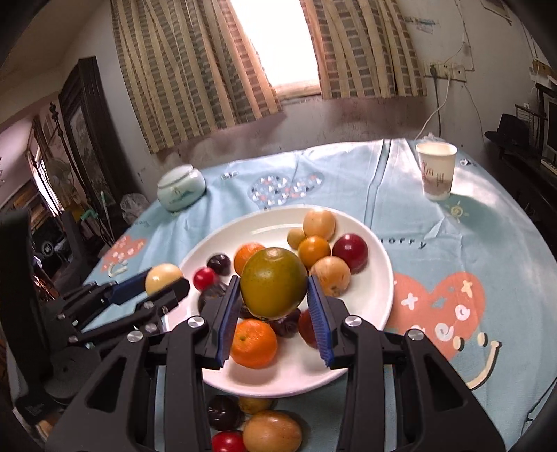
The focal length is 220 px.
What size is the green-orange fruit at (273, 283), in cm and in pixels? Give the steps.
True size ≈ 4.0 cm
Edges: (273, 247), (273, 320)
Size in the image = 320 - 247 = 73 px
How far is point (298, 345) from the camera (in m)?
0.177
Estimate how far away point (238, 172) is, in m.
0.560
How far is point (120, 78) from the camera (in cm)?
89.4
